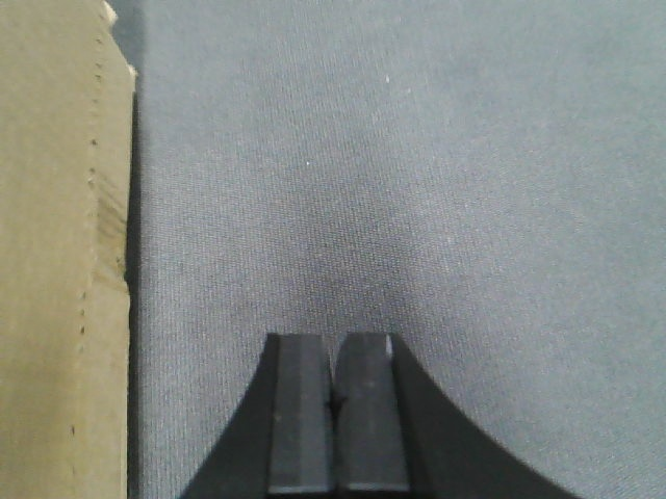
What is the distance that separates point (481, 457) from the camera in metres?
0.069

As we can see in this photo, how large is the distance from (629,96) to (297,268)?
247 millimetres

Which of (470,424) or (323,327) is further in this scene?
(323,327)

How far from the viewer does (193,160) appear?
31.5 cm

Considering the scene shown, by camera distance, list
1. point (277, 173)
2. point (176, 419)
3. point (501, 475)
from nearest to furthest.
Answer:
point (501, 475) < point (176, 419) < point (277, 173)

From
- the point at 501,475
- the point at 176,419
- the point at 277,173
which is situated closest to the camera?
the point at 501,475

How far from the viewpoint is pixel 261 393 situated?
0.088 metres

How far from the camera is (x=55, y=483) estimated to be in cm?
11.6

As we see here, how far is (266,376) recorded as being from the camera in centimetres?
9.3

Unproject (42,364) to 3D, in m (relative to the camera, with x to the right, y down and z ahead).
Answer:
(-0.069, 0.031, 0.123)

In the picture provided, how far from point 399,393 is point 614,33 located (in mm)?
350

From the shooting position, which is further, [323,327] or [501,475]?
[323,327]

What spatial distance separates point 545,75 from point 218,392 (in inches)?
11.41

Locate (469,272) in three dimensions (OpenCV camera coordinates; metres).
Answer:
(0.079, 0.023, 0.295)

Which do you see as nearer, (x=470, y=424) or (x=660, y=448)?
(x=470, y=424)

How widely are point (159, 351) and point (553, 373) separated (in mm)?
203

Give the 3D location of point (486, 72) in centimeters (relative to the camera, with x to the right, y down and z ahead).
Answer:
(10.8, -11.2, 36.1)

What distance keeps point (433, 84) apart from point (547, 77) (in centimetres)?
7.8

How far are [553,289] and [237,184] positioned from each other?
192 mm

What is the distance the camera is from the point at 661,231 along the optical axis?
32.1 cm

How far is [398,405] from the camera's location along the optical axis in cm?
8.8

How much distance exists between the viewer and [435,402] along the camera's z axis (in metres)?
0.083

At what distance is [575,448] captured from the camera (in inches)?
10.14
